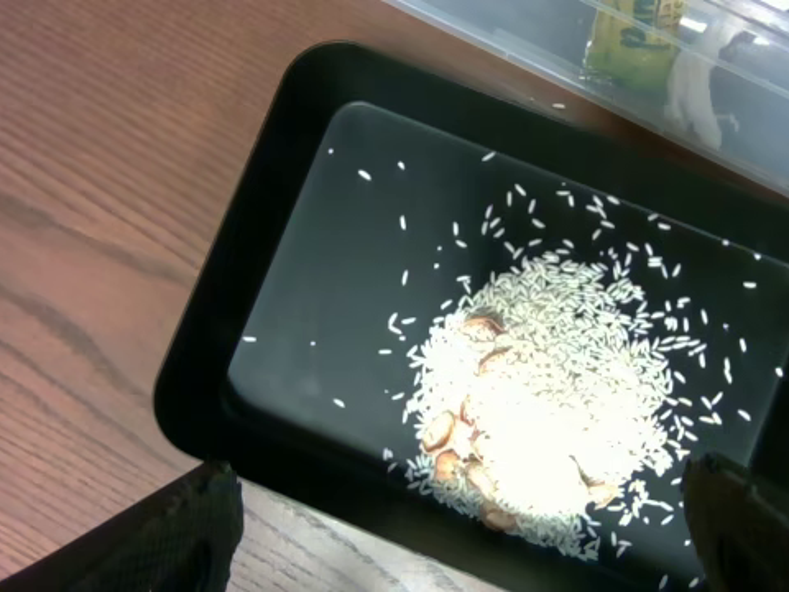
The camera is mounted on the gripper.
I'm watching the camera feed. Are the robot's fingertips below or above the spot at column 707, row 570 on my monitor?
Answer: above
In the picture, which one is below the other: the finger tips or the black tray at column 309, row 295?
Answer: the finger tips
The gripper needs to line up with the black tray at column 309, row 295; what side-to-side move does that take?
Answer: 7.2 cm left
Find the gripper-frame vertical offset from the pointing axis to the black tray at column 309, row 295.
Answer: 4.2 cm down
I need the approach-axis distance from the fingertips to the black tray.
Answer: ~16.4 cm
